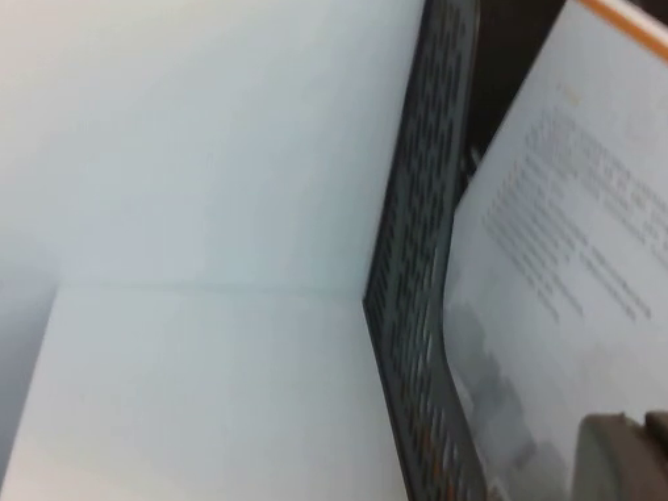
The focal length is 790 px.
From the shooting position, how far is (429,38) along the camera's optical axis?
1.506 feet

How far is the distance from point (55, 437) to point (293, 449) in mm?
146

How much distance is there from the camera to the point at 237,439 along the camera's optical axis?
50.1 centimetres

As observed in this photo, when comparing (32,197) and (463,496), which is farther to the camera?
(32,197)

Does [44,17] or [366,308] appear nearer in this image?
[44,17]

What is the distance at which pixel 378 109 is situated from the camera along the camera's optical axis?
1.692ft

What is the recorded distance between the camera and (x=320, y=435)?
513mm

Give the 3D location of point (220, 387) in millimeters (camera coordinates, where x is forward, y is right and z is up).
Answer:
(535, -77, -93)

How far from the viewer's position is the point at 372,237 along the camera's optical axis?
0.585 meters

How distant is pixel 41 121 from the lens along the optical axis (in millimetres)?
494

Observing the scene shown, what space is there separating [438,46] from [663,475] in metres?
0.375

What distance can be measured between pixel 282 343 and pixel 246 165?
136 millimetres

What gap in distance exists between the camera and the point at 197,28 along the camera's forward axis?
469 millimetres

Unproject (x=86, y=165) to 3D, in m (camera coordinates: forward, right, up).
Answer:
(0.518, -0.161, 0.056)

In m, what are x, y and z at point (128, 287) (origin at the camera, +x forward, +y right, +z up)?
(0.588, -0.153, -0.027)

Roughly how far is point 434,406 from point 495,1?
22.5cm

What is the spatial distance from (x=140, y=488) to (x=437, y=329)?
19.6 cm

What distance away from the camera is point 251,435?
50.5 cm

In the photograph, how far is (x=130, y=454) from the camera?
47.9cm

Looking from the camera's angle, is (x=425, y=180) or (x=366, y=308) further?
(x=366, y=308)

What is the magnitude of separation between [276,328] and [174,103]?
186 millimetres
